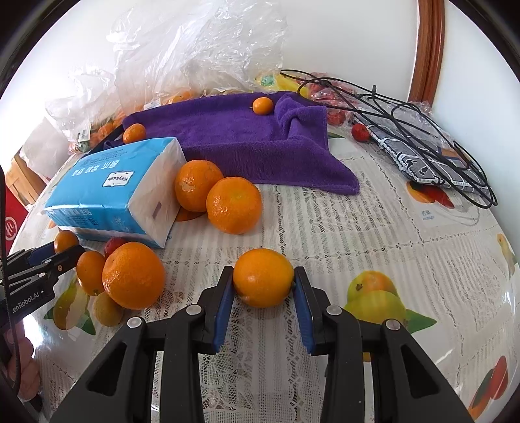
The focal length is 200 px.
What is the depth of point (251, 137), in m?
0.24
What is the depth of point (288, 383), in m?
0.08
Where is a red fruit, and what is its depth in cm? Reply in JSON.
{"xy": [112, 244], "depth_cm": 12.3}
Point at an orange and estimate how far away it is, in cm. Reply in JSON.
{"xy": [233, 203], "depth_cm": 13.3}
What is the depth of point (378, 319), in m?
0.10
